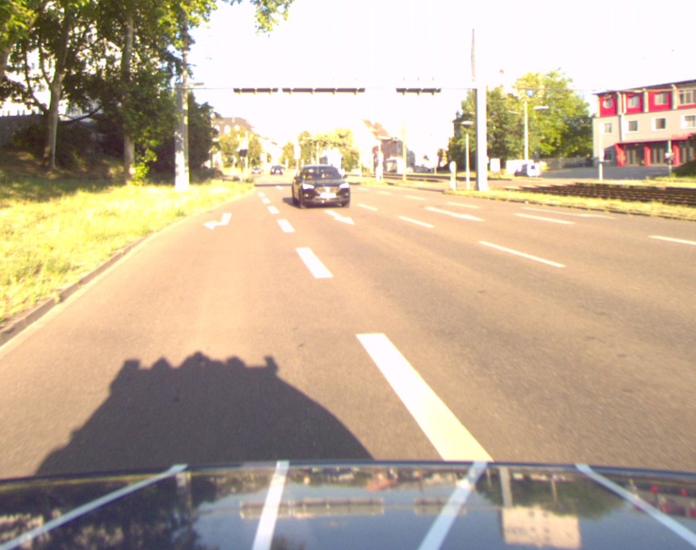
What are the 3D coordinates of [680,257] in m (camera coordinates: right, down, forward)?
(5.57, -0.40, 10.76)

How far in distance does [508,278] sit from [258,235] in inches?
279

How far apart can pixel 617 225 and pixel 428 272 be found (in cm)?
863

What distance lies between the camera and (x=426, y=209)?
2095 cm

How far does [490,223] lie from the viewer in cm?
1620

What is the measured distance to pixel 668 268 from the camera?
9727 mm

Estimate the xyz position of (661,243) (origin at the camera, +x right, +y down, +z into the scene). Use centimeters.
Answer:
(609, -72, 1242)

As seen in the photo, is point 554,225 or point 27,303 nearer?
point 27,303

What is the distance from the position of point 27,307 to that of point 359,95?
1042 inches

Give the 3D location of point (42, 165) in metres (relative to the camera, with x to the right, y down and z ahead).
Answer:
(-17.93, -6.23, 31.58)

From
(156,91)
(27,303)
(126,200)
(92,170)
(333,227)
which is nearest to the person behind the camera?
(27,303)

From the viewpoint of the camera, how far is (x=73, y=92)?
3510 cm

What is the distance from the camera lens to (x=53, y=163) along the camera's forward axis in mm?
31544

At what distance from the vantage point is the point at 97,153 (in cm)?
4207

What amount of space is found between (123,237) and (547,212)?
13.5 m

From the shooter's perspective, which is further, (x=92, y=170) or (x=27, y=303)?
(x=92, y=170)

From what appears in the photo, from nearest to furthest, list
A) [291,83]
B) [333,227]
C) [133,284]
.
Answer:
[133,284], [333,227], [291,83]

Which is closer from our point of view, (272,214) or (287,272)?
(287,272)

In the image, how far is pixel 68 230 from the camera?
1416 centimetres

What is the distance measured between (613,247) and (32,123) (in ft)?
114

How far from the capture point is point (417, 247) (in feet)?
39.4

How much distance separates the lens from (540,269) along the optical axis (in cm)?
961

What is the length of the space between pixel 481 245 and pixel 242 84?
67.6 ft
